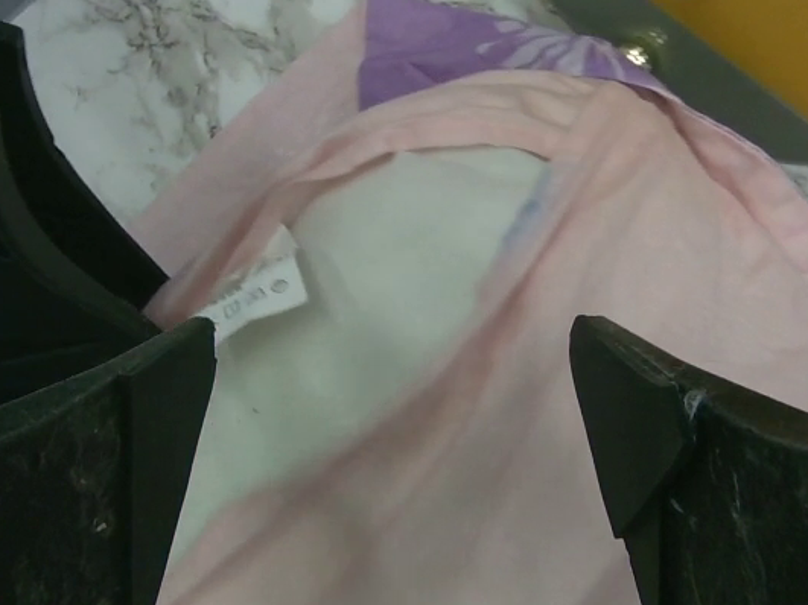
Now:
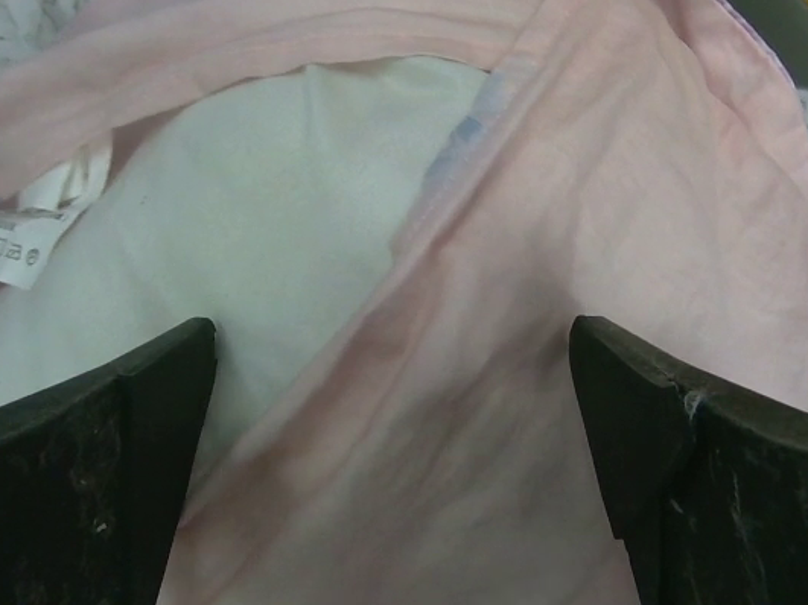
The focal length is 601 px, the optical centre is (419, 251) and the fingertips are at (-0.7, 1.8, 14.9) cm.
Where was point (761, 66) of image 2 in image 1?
[750, 158]
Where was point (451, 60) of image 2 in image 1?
[517, 148]
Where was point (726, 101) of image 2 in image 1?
[726, 184]
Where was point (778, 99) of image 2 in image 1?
[768, 182]
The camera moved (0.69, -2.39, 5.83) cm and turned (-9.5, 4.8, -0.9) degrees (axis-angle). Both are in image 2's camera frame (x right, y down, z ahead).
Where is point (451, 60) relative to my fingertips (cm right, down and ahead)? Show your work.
In image 1: (517, 148)
Lens distortion: too large to triangulate
Estimated depth ≈ 15.8 cm
Right of the camera = (x − centre x) × depth ÷ focal length = (451 − 419) × 15.8 ÷ 601 = 0.8 cm
Down from the camera = (y − centre y) × depth ÷ focal length = (60 − 251) × 15.8 ÷ 601 = -5.0 cm
Offset = (right, down, depth) − fingertips = (0.8, -5.0, 15.8) − (-0.7, 1.8, 14.9) = (1.5, -6.8, 0.9) cm
Between the fingers? no
